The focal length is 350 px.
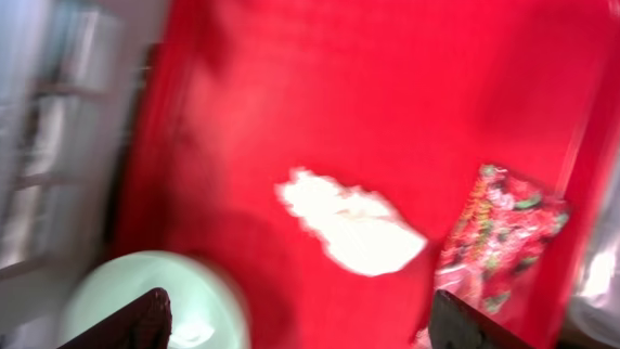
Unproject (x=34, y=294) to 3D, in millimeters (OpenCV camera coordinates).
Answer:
(-160, 70, 197)

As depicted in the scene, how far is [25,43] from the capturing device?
158mm

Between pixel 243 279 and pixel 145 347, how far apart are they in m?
0.177

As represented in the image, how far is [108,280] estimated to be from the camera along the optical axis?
220mm

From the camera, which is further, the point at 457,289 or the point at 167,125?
the point at 167,125

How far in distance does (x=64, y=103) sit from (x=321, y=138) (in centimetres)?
15.4

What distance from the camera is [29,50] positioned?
158 mm

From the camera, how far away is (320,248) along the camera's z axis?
9.69 inches

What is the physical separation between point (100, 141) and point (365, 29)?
186 mm

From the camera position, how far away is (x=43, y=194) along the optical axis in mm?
184

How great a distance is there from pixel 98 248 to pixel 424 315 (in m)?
0.230

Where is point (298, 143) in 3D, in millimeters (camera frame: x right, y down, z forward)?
(-8, -21, 247)

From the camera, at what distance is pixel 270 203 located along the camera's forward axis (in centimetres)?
24.9

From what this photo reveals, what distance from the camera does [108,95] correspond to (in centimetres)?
20.5

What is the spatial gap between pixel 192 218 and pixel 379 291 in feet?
0.470

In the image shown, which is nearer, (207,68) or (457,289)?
(457,289)

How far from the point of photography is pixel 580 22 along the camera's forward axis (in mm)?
228

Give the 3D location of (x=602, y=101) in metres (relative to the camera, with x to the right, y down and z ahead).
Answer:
(0.183, -0.046, 0.224)

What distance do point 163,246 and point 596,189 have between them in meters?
0.291

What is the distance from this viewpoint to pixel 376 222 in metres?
0.220
